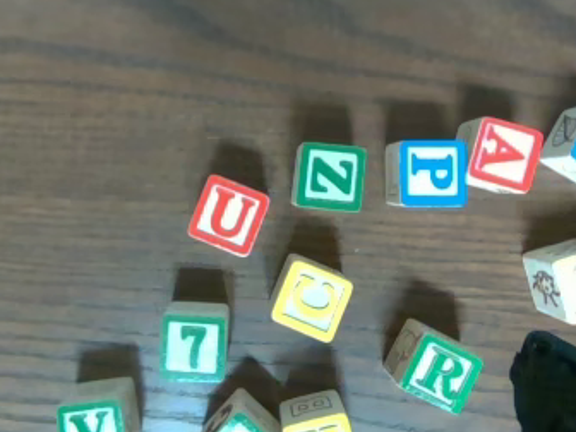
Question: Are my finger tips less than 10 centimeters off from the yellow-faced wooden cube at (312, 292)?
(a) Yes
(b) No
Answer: b

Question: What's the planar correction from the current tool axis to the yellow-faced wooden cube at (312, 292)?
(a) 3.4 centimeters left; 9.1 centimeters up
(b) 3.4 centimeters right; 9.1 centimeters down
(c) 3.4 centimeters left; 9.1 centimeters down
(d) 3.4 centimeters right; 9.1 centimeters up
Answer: b

